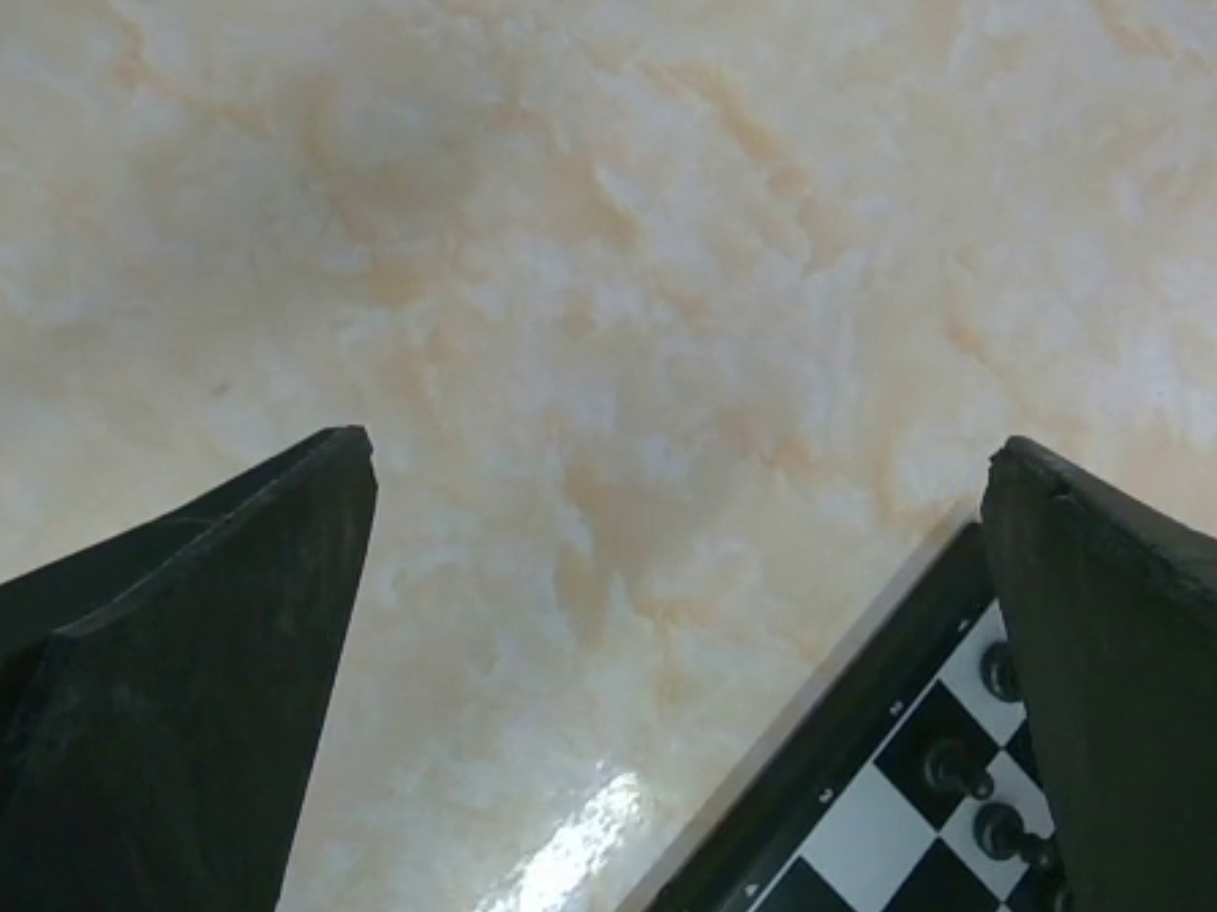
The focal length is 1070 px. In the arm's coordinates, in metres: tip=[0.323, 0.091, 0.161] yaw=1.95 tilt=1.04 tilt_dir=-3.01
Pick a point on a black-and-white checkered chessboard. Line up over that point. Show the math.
Black-and-white checkered chessboard: pixel (888, 891)
Where the gripper would land: (470, 460)
Offset right in the image ≈ 0.117 m
Offset up in the image ≈ -0.122 m
Image right, in the arm's axes = (cos(yaw), sin(yaw)) = (cos(1.95), sin(1.95)) = (-0.370, 0.929)
Image up, in the arm's axes = (-sin(yaw), cos(yaw)) = (-0.929, -0.370)
Move = offset right * image right + offset up * image up = 0.117 * (-0.370, 0.929) + (-0.122) * (-0.929, -0.370) = (0.070, 0.154) m
Target = tip + move = (0.323, 0.091) + (0.070, 0.154) = (0.393, 0.245) m
Length of the move = sqrt(0.070^2 + 0.154^2) = 0.169 m
Already lined up (within 0.02 m)? 0.169 >= 0.02, so no
